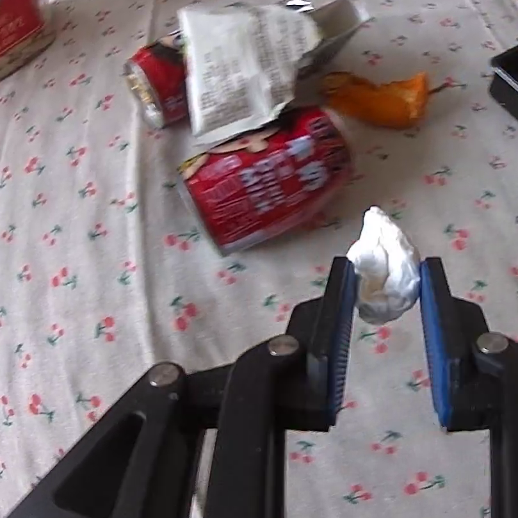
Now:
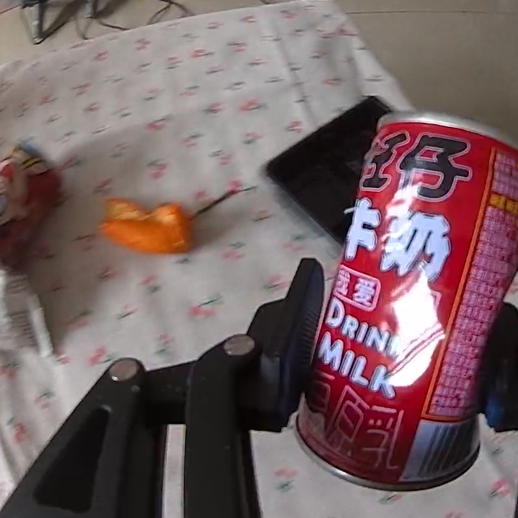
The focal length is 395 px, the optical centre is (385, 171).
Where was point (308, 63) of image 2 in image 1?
[484, 0]
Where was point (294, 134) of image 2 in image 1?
[490, 50]
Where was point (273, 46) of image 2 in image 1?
out of view
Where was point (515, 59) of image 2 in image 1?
out of view
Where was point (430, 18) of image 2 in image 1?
out of view
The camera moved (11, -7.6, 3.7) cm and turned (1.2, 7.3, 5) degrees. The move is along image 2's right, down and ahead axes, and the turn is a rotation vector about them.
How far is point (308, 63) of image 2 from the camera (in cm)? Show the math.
Same point in image 1: (484, 0)
Lens distortion: too large to triangulate
Estimated depth ≈ 34.8 cm
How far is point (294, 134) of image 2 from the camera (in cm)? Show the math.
Same point in image 1: (490, 50)
Lens distortion: too large to triangulate
Estimated depth ≈ 29.8 cm
